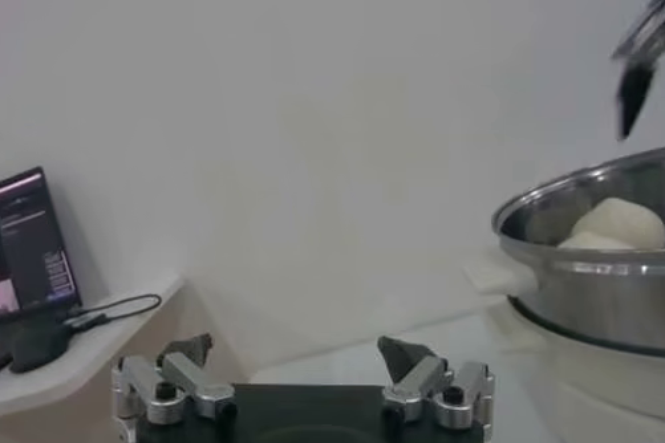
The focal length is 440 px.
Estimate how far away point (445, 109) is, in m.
0.642
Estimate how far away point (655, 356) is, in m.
0.278
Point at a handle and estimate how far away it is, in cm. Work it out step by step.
Position in the image: (498, 275)
Endpoints: (463, 271), (534, 271)
Size in pixels = 534 - 463 = 71 px
Physical size ≈ 5.7 cm
Depth = focal length · physical size / size in pixels = 440 · 5.7 / 71 = 35.3 cm
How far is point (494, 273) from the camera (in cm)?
37.0
